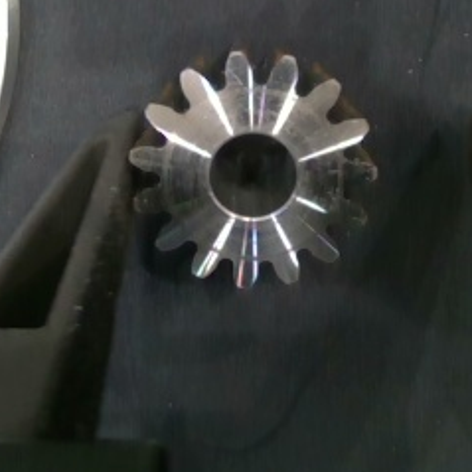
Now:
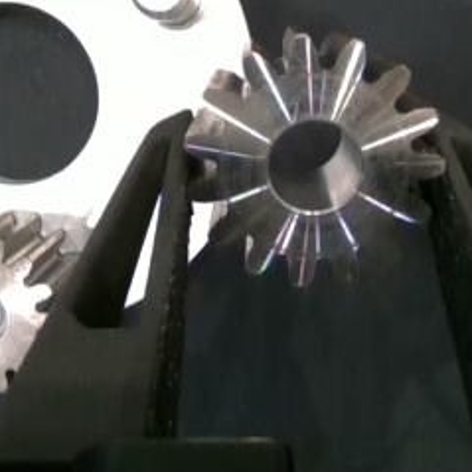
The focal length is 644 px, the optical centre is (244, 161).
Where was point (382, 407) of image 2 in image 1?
[255, 373]
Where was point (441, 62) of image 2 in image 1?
out of view
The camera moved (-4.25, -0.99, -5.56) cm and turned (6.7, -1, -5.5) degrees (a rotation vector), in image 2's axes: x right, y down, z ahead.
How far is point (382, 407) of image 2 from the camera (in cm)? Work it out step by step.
In image 1: (255, 373)
Lens distortion: small
With the camera's turn undone = (255, 373) rotated by (-6.7, 1, 5.5) degrees = (242, 461)
Disparity in x = 242 - 382 = -140 px
Pixels from centre = 242 - 244 = -2 px
Depth = (focal length · move right - pixels from centre · move ahead) / disparity = (644 · (-4.25) - (-2) · (-5.56)) / (-140) = (-2737 - 11.12) / (-140) = -2748.12 / (-140) = 19.6 cm
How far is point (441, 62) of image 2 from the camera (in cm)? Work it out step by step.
In image 1: out of view, so can't triangulate
Estimated depth ≈ 17.8 cm
